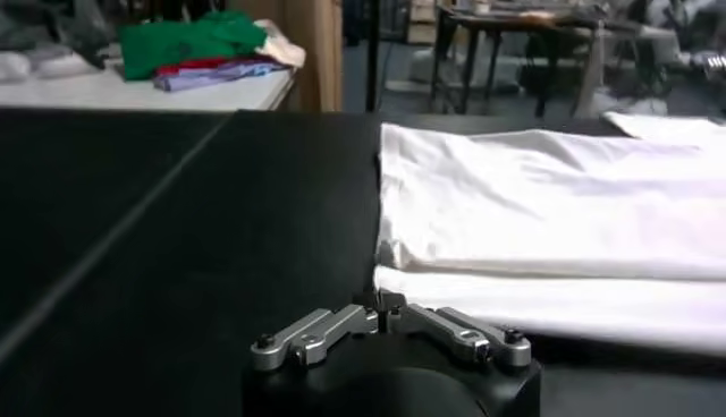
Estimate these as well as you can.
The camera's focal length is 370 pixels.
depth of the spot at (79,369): 21 centimeters
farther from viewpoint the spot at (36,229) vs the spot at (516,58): the spot at (516,58)
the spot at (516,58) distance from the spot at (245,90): 375 centimeters
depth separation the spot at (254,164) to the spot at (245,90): 27 centimeters
